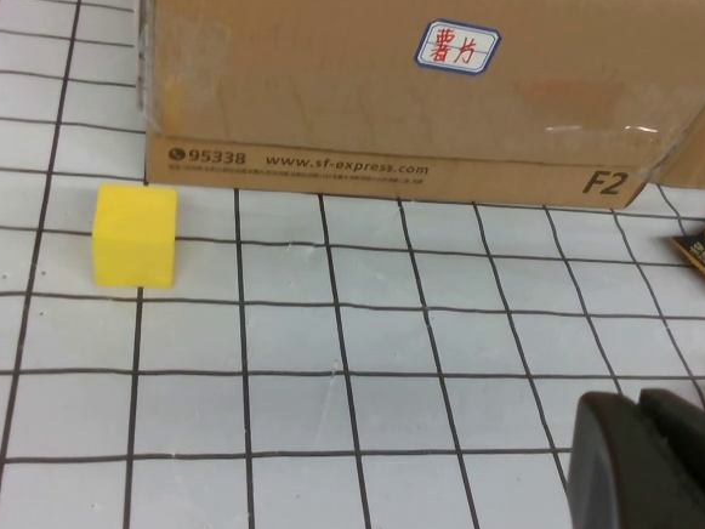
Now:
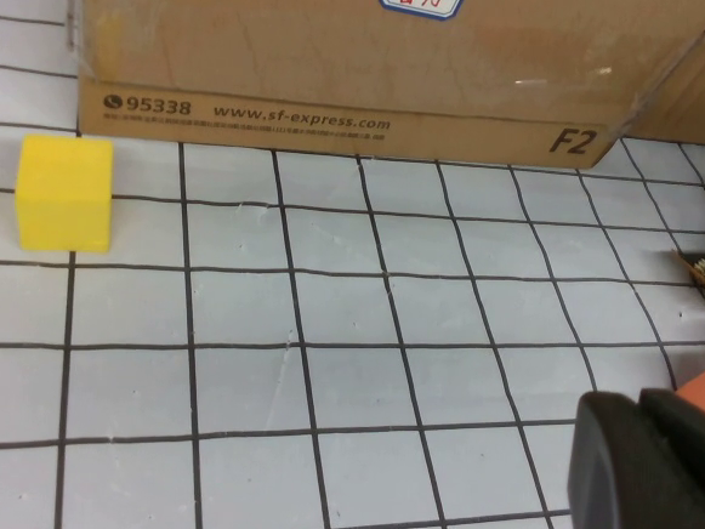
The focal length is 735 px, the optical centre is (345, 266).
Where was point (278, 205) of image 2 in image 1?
[324, 245]
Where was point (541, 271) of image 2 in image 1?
[575, 306]
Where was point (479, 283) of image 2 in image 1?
[515, 317]
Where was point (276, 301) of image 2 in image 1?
[322, 333]
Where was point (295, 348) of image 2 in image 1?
[340, 376]
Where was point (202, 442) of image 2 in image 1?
[254, 460]
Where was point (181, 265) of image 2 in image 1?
[236, 299]
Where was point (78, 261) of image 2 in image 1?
[145, 296]
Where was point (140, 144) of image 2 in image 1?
[200, 191]
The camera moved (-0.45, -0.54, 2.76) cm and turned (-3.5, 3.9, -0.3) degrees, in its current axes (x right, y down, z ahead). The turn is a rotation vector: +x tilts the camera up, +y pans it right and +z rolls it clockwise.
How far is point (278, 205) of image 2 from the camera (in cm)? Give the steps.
Match in image 1: (324, 245)
Lens distortion: small
With the camera's turn undone = (324, 245) rotated by (3.5, -3.9, 0.3) degrees = (274, 199)
Shift in y = 199 - 205 = -6 px, too small to triangulate
Depth by eye: about 37.7 cm
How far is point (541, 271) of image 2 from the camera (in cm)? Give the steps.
Match in image 1: (575, 306)
Lens distortion: small
With the camera's turn undone = (575, 306) rotated by (3.5, -3.9, 0.3) degrees = (521, 262)
Shift in x = 521 - 541 = -20 px
Pixels from centre = 521 - 345 = 176 px
Depth = (focal length * move right - pixels from centre * move ahead) / shift = (735 * (-0.45) - 176 * 2.76) / (-20) = (-330.75 - 485.76) / (-20) = -816.51 / (-20) = 40.8 cm
